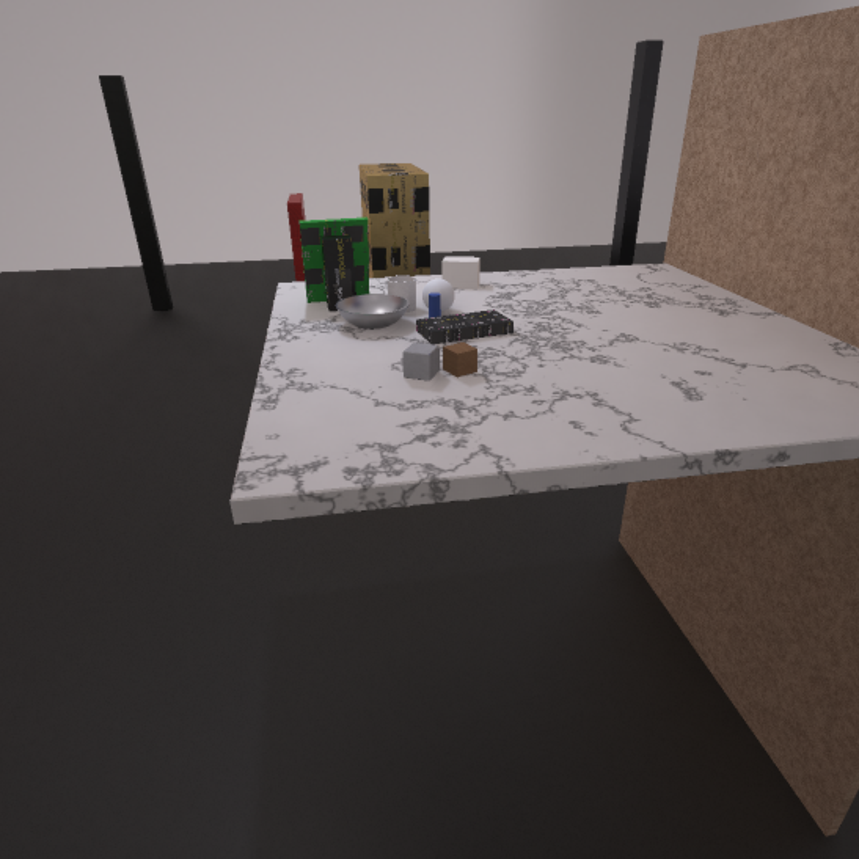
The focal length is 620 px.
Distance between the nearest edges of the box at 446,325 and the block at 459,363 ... 9.6 centimeters
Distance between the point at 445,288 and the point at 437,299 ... 6.2 centimeters
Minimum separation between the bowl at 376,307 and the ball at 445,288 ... 4.1 centimeters
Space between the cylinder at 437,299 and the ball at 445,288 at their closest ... 3.1 centimeters
